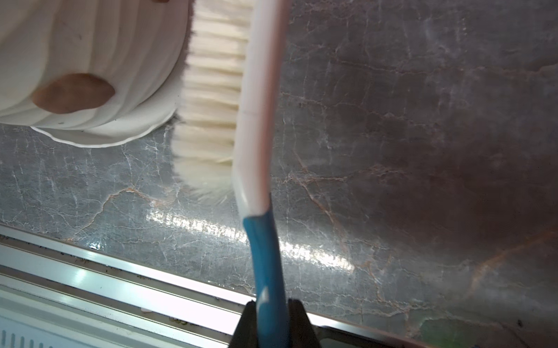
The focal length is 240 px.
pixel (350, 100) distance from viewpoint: 19.2 centimeters.
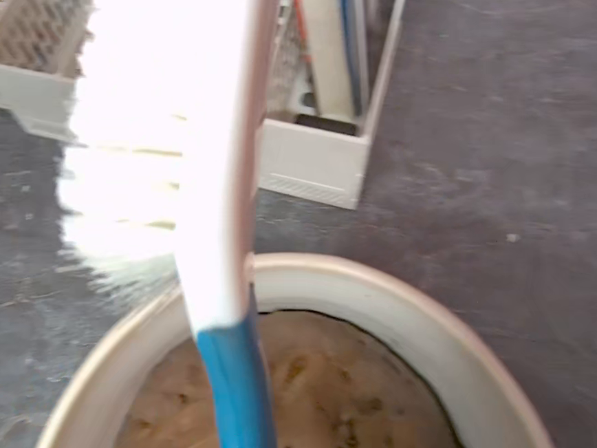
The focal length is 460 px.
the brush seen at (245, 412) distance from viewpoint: 6.8 centimeters.
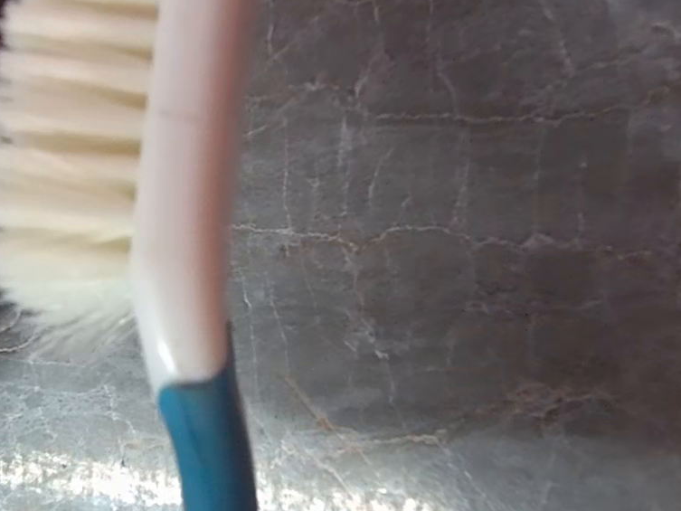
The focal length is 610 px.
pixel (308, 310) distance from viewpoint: 18.1 centimeters.
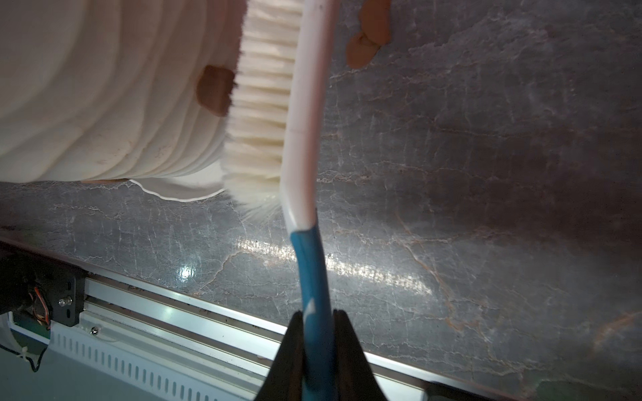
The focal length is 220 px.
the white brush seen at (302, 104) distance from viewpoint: 7.3 centimeters.
